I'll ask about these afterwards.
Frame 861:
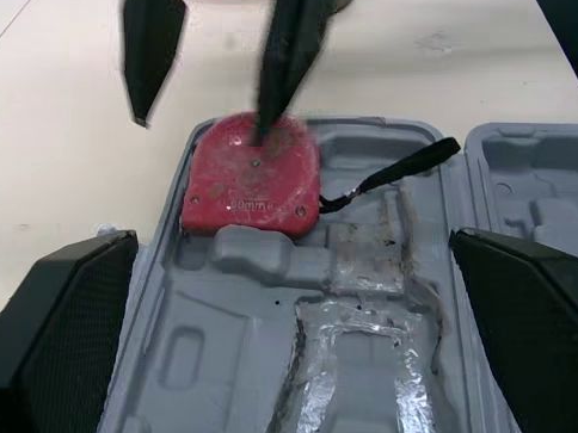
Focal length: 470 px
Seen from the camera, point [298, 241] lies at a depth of 8.1in.
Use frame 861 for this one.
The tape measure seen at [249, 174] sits 8.3in from the camera.
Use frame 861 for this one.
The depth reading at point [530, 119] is 9.8in.
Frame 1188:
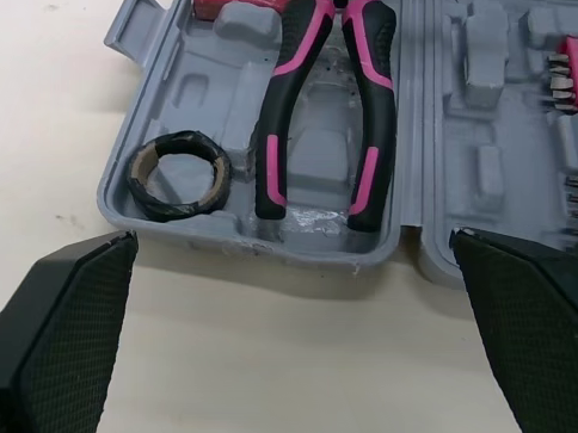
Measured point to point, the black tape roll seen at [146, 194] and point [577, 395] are 6.4in apart.
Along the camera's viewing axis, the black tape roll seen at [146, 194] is 7.5in out.
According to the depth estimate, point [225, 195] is 7.8in from the camera.
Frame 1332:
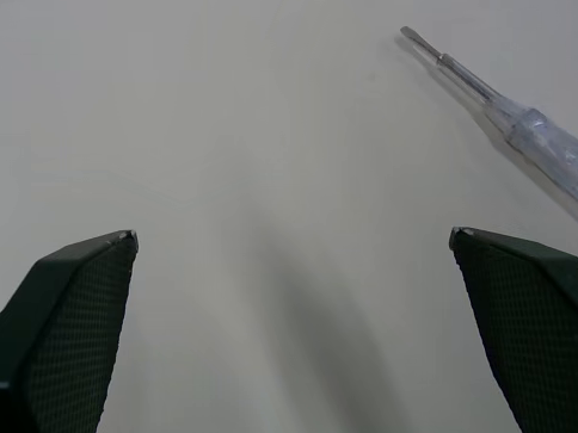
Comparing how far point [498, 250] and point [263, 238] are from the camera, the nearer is point [498, 250].
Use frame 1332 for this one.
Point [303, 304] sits 6.3in from the camera.
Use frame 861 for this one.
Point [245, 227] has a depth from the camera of 7.8in.
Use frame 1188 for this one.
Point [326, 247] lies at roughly 7.5in from the camera.
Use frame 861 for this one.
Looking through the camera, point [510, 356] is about 3.3in away.
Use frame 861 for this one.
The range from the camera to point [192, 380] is 6.7in.
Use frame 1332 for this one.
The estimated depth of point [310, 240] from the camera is 6.6in.
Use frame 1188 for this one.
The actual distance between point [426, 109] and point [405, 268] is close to 2.9in.
